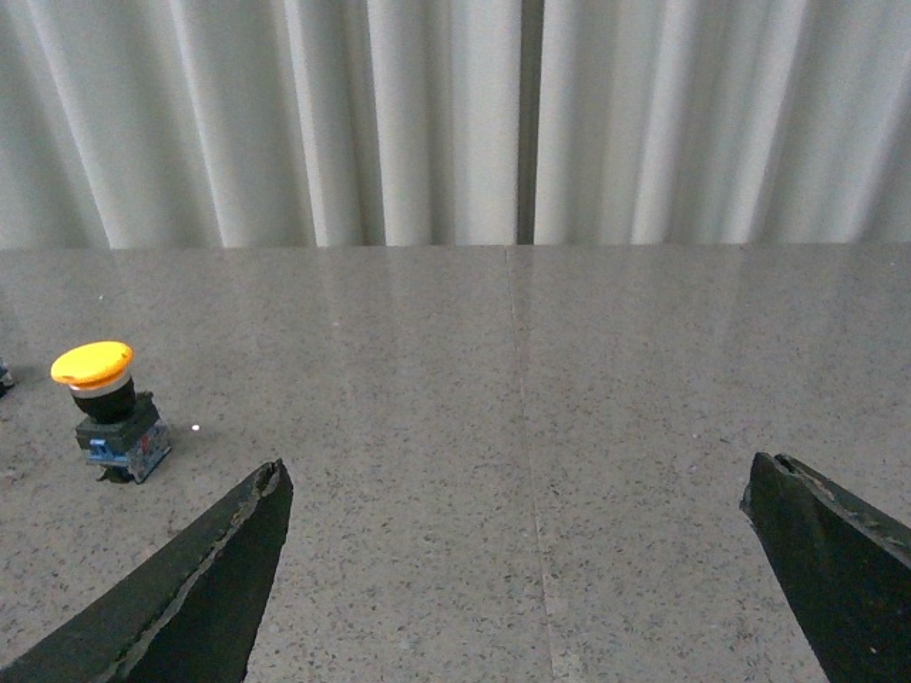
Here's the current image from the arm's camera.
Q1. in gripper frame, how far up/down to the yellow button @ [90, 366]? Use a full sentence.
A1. For the arm to point straight at the yellow button @ [90, 366], its up/down shift in the gripper frame is 8.9 centimeters down.

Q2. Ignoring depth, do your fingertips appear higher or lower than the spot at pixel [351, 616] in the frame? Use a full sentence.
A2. The fingertips are higher in the frame.

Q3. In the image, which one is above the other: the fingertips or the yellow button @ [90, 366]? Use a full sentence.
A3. In the image, the yellow button @ [90, 366] is above the fingertips.

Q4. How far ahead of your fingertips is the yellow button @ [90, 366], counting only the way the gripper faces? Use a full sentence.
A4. Along the gripper's pointing direction, the yellow button @ [90, 366] lies ahead of the fingertips by 17.8 centimeters.

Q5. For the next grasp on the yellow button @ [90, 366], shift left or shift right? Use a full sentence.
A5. Relative to the gripper, the yellow button @ [90, 366] is on the left.

